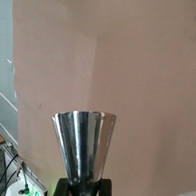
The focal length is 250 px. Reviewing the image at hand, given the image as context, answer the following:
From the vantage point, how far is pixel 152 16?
13.55 inches

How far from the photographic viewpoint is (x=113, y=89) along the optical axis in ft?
1.409

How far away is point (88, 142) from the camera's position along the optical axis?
0.140m

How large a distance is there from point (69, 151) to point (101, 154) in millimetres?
19

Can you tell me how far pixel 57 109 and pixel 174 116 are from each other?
31.8cm

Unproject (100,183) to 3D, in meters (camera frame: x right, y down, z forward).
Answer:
(0.002, 0.053, 0.149)

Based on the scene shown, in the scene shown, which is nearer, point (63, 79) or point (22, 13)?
point (63, 79)

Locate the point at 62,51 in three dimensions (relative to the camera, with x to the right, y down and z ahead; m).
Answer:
(-0.076, -0.098, 0.523)

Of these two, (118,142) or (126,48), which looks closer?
(126,48)

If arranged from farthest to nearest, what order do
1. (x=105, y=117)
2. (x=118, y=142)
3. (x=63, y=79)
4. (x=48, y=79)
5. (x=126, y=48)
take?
(x=48, y=79) → (x=63, y=79) → (x=118, y=142) → (x=126, y=48) → (x=105, y=117)

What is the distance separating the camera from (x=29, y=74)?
0.652 meters

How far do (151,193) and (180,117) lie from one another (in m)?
0.154

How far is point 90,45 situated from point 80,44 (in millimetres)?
28

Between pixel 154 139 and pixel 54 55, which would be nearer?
pixel 154 139

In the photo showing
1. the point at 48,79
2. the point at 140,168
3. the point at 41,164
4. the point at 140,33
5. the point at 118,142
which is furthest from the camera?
the point at 41,164

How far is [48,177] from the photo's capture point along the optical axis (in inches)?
27.78

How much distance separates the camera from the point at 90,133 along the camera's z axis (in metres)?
0.140

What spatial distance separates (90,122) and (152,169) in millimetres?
294

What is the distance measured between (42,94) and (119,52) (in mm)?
287

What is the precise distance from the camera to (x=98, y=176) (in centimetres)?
14.3

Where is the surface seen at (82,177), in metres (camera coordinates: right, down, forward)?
(-0.009, 0.046, 0.139)

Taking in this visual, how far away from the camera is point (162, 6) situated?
0.329 meters

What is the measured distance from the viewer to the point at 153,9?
34.0cm
